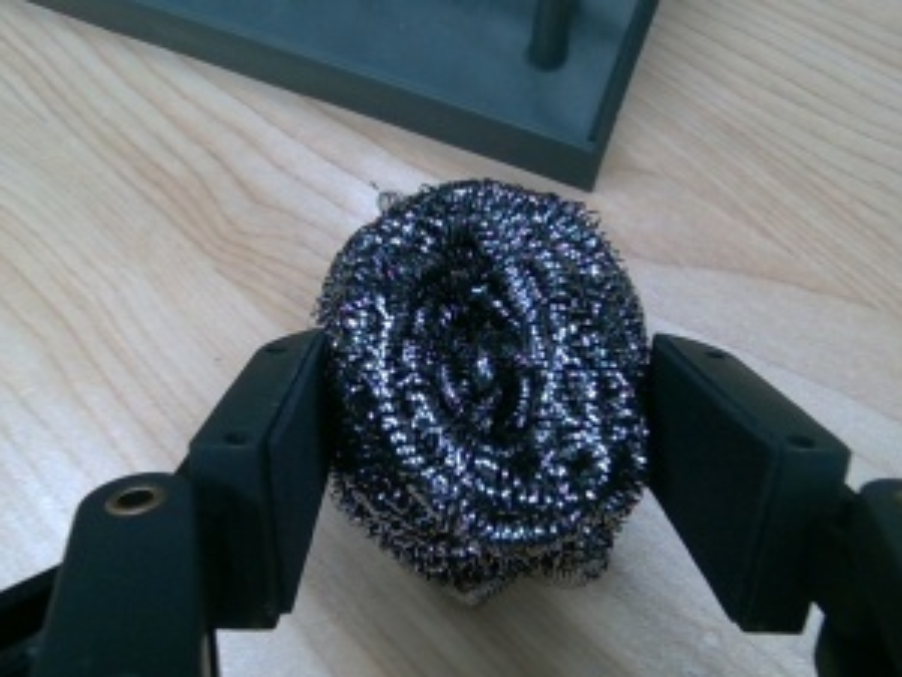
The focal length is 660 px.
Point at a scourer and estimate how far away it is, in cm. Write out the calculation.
Position in the image: (482, 317)
Endpoints: (339, 403), (645, 377)
Size in the image = sqrt((645 - 339)^2 + (403 - 377)^2) = 307 px
Physical size ≈ 4.3 cm
Depth = focal length * physical size / size in the image = 660 * 4.3 / 307 = 9.2 cm
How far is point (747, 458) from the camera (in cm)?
7.4
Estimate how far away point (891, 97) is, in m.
0.162
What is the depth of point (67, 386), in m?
0.139
